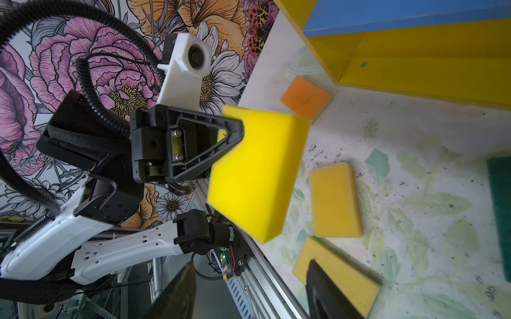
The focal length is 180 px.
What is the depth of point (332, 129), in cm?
35.4
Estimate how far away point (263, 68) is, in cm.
57.6
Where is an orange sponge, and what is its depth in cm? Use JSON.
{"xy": [306, 99], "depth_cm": 39.6}
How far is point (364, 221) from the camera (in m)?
0.279
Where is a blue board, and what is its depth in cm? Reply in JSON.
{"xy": [338, 17], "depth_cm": 22.6}
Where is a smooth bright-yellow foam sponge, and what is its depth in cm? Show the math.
Pixel: (252, 177)
Endpoints: (244, 231), (267, 111)
Size in pixels = sqrt((267 - 244)**2 + (231 - 111)**2) = 122 px
Actual size ~ 8.7 cm
Distance = focal length * actual size / size in pixels = 180 * 8.7 / 122 = 12.8 cm
